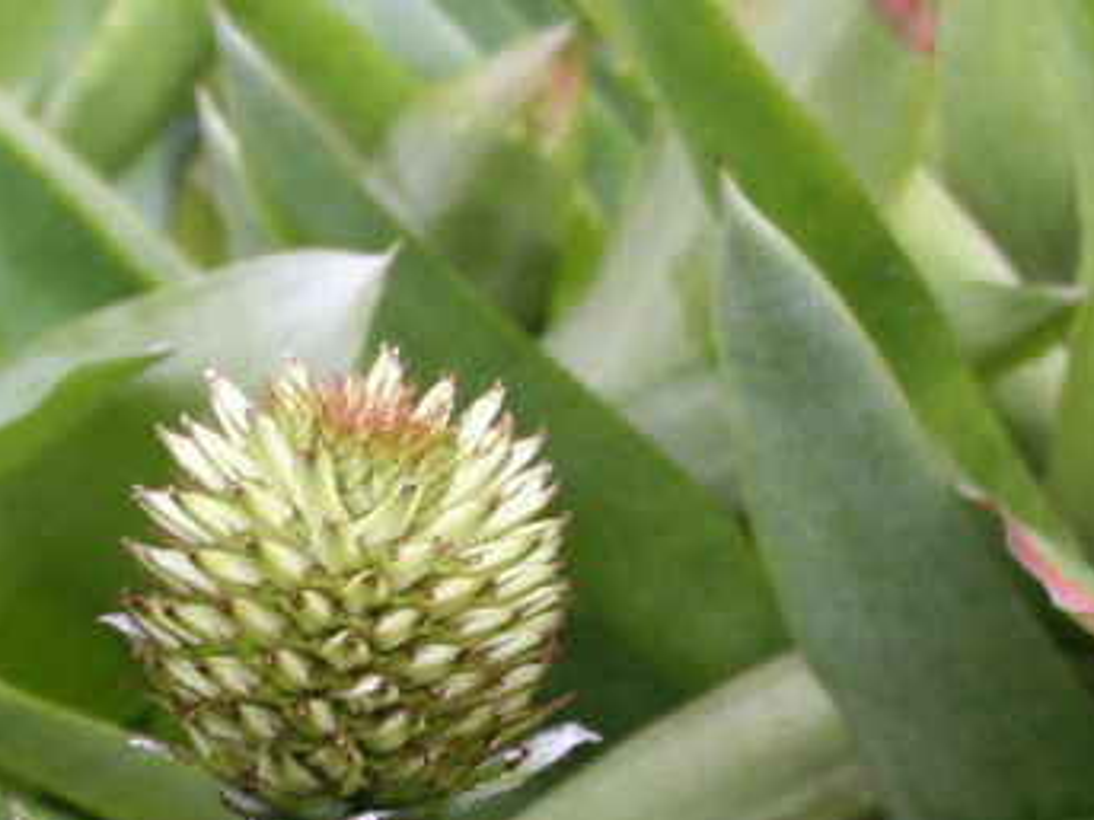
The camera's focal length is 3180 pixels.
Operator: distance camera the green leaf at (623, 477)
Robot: It's 23.5 inches away.
